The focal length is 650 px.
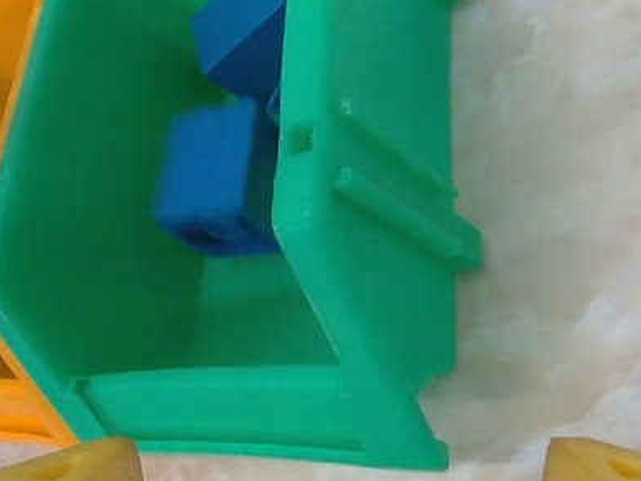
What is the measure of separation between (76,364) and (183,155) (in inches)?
2.87

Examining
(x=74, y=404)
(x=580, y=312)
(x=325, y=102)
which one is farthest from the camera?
(x=74, y=404)

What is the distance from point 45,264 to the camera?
0.19 metres

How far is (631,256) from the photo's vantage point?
152 millimetres

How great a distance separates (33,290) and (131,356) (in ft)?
0.13

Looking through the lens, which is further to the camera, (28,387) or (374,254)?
(28,387)

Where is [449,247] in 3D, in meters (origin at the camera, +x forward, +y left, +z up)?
(0.156, -0.031, -0.002)

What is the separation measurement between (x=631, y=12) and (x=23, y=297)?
0.18 metres

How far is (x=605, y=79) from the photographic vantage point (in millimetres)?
169

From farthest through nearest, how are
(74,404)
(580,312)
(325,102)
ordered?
(74,404) > (580,312) > (325,102)

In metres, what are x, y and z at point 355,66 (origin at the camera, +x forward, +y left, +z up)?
(0.139, -0.008, 0.038)

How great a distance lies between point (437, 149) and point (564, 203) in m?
0.04

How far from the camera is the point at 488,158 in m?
0.18

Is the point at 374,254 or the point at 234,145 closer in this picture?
the point at 374,254

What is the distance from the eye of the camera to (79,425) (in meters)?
0.20

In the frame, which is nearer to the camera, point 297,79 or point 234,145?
point 297,79

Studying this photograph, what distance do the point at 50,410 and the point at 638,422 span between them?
6.50 inches

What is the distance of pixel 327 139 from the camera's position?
118 millimetres

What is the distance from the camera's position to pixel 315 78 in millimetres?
123

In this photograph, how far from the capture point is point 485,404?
0.538 feet

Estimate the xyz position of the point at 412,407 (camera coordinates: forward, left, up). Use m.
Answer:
(0.132, -0.019, -0.034)

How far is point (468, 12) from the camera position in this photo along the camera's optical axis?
205 mm

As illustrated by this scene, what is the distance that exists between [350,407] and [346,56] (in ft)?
0.24
